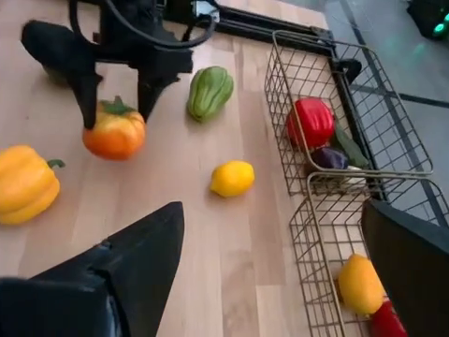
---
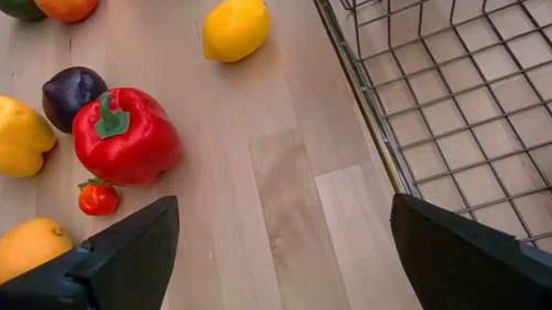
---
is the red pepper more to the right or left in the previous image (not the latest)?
right
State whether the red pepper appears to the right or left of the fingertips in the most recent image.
left
